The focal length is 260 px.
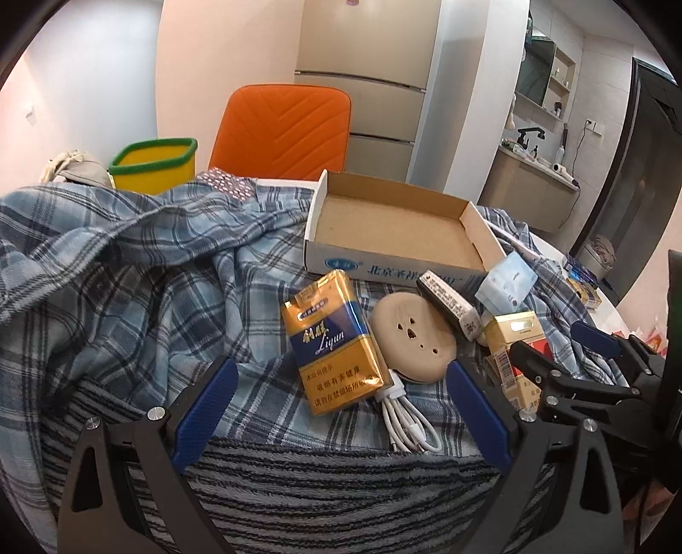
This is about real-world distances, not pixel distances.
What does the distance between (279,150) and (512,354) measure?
62.8 centimetres

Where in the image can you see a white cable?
[405,419]

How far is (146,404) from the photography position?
0.431 ft

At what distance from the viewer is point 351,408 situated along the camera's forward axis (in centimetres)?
16.7

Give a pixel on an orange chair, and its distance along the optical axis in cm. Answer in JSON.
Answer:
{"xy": [281, 127], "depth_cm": 54.5}

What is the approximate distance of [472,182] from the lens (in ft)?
3.804

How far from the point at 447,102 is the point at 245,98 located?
1088 mm

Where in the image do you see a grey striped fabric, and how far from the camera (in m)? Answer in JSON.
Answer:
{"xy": [333, 489], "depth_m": 0.098}

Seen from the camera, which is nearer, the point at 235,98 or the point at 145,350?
the point at 145,350

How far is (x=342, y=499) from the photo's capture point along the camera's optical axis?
9.5cm

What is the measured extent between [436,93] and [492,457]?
65.46 inches

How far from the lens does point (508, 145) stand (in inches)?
40.70

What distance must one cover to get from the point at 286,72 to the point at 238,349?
150.9cm

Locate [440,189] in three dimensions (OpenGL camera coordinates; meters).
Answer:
(0.522, 0.492, -1.226)

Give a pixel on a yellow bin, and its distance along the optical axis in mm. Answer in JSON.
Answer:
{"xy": [154, 164], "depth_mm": 255}

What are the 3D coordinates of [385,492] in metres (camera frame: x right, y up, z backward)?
(0.023, -0.104, -0.099)

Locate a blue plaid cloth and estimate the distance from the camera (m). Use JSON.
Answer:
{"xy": [141, 272], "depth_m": 0.195}

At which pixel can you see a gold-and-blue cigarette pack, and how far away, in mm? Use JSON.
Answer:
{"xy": [333, 341], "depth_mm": 163}

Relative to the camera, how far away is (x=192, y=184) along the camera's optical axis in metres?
0.309

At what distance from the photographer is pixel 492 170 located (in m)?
1.187

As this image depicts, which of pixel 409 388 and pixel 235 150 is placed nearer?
pixel 409 388

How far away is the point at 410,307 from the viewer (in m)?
0.211
